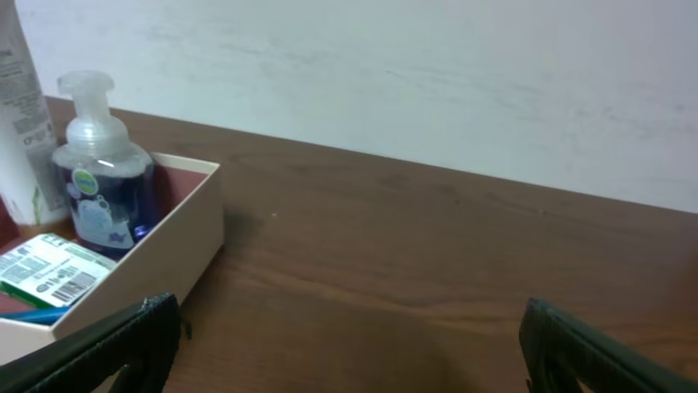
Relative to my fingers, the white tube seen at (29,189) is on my left.
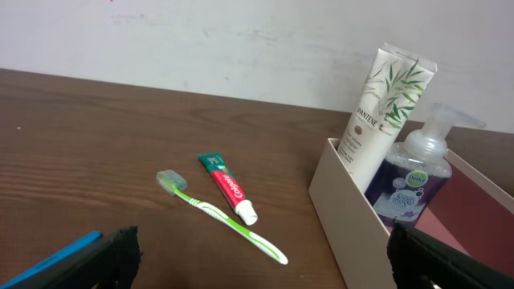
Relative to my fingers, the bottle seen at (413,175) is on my right.
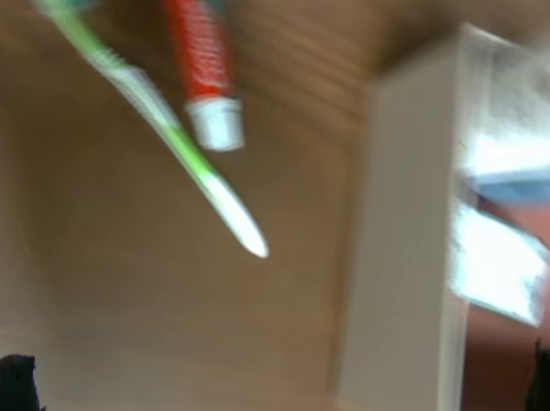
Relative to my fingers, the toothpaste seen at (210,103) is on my left.
